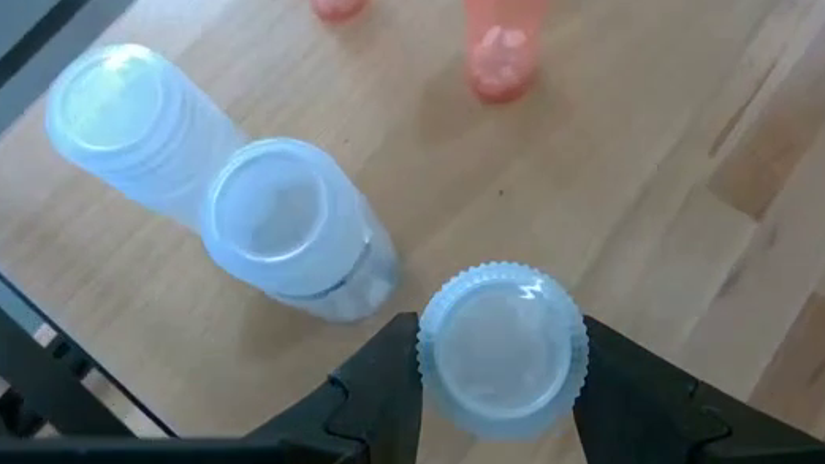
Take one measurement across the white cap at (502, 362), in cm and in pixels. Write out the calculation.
Physical size ~ 3.2 cm
Edges: (502, 263), (502, 437)
Apparent size = 437 - 263 = 174 px
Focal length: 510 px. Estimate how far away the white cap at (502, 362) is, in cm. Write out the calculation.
Depth = focal length * physical size / apparent size = 510 * 3.2 / 174 = 9.4 cm
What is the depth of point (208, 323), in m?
0.161
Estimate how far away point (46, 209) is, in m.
0.173
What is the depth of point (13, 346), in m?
0.130
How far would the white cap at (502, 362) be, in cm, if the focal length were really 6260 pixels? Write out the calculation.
Depth = focal length * physical size / apparent size = 6260 * 3.2 / 174 = 115.1 cm
